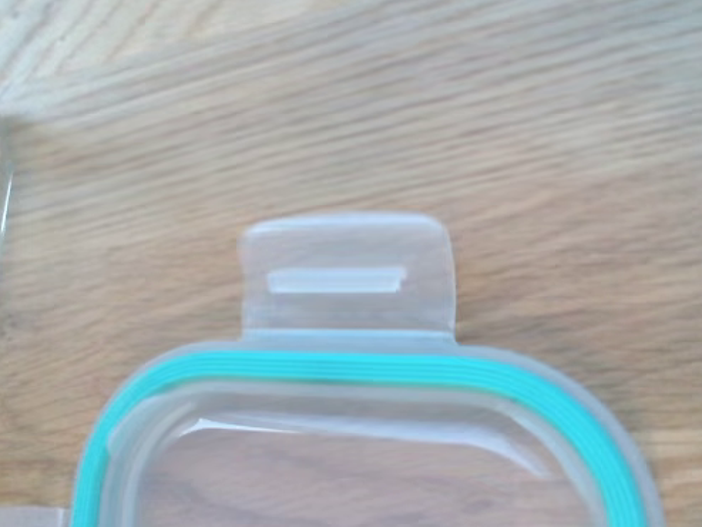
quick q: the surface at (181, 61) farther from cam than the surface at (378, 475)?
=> Yes
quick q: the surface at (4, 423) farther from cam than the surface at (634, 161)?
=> Yes
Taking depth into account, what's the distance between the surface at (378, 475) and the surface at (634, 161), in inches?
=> 3.2 in
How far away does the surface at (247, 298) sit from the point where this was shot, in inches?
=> 7.8 in
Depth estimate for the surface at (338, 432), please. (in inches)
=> 7.2 in
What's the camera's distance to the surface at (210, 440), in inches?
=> 7.6 in
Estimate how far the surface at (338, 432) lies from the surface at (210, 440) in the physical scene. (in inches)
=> 1.3 in
